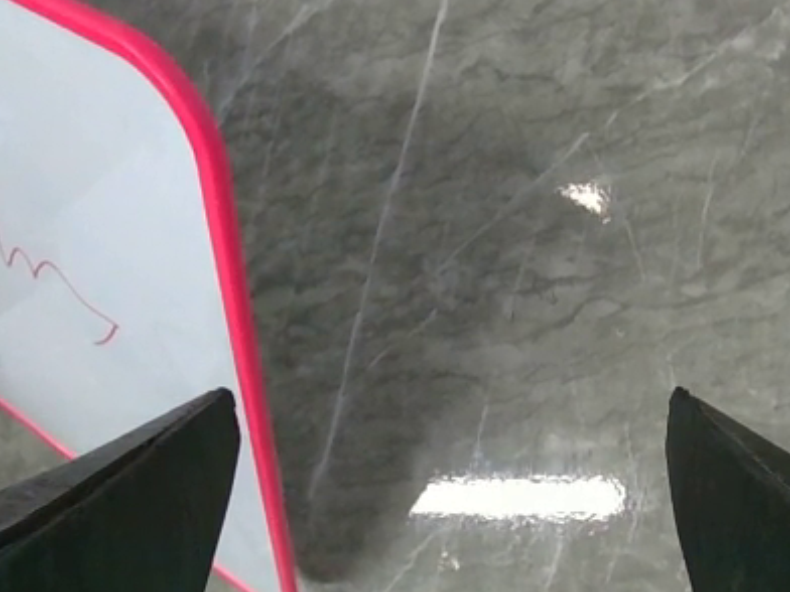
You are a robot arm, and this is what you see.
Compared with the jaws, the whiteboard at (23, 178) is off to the left.
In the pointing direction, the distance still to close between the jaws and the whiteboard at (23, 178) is 4.1 inches.
